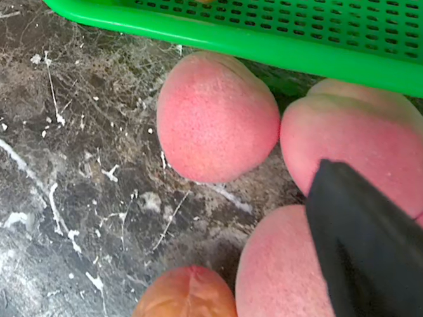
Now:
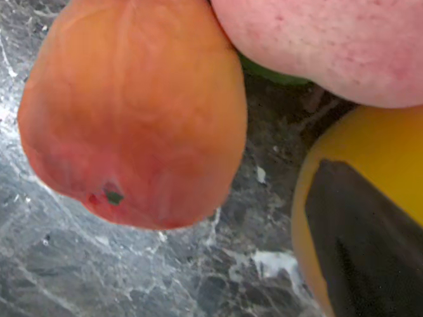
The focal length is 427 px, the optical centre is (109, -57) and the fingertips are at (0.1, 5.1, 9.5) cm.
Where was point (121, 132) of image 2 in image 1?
out of view
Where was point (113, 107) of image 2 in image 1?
out of view
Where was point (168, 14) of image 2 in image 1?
[208, 313]
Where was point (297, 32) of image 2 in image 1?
out of view
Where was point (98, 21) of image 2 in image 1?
[168, 308]
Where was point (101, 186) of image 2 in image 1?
out of view
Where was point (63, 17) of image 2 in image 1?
[147, 297]
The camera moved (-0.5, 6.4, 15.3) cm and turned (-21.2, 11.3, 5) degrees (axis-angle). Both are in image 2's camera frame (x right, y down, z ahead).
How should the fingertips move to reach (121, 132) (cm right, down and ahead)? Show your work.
In image 1: out of view, so can't triangulate
Depth ≈ 11.2 cm
Right of the camera ≈ 0.3 cm
Down from the camera ≈ 4.6 cm
From the fingertips = (right, down, depth) − fingertips = (0.3, 4.6, 11.2) − (0.1, 5.1, 9.5) = (0.2, -0.5, 1.7) cm
Would closing now pinch that exact spot? no
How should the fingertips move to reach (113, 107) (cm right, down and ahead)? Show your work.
In image 1: out of view, so can't triangulate
Depth ≈ 11.3 cm
Right of the camera ≈ 0.1 cm
Down from the camera ≈ 4.1 cm
From the fingertips = (right, down, depth) − fingertips = (0.1, 4.1, 11.3) − (0.1, 5.1, 9.5) = (0.0, -1.0, 1.8) cm
Would closing now pinch that exact spot? no
